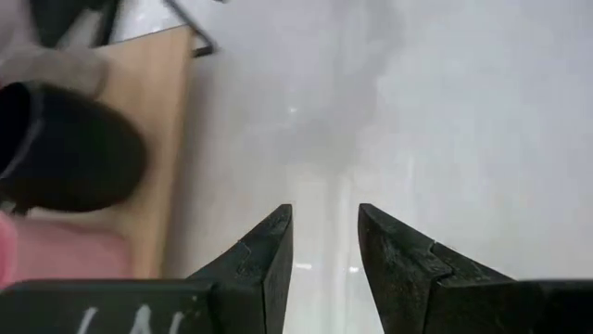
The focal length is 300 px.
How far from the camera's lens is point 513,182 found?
0.752ft

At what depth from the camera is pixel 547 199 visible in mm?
219

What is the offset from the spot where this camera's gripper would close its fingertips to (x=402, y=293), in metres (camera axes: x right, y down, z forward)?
(0.015, 0.011, -0.038)

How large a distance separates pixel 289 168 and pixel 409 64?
0.499 ft

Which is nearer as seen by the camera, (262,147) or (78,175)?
(78,175)

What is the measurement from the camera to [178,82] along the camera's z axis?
0.320 metres

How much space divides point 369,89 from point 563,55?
15.6cm

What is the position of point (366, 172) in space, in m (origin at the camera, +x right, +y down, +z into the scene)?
(0.061, 0.002, 0.271)

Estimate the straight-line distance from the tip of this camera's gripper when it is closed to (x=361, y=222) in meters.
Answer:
0.014

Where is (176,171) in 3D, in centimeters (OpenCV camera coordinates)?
(-14.2, 0.2, 34.7)

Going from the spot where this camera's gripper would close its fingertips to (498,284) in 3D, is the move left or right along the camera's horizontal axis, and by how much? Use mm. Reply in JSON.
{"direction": "right", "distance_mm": 18}

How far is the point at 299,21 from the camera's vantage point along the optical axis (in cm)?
34.5

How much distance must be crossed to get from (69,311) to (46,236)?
242 mm

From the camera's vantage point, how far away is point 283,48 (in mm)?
342

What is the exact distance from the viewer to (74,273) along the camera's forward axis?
0.224 meters

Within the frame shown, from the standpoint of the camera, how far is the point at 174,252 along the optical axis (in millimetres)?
317

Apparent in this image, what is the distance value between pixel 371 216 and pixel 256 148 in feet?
0.781

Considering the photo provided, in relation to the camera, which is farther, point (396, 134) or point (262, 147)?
point (262, 147)

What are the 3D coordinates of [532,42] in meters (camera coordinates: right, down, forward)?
(0.199, -0.108, 0.252)

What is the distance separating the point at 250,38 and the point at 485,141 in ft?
0.917

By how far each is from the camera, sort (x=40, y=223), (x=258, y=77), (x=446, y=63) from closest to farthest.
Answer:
(x=40, y=223) → (x=446, y=63) → (x=258, y=77)

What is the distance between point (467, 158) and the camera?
9.65 inches

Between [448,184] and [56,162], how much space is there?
0.299 meters

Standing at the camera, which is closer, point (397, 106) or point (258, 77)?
point (397, 106)

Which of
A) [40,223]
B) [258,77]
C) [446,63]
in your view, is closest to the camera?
[40,223]

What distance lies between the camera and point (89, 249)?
0.801 ft

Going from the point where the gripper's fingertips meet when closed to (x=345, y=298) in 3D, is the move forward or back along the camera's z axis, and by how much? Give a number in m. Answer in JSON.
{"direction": "forward", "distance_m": 0.138}
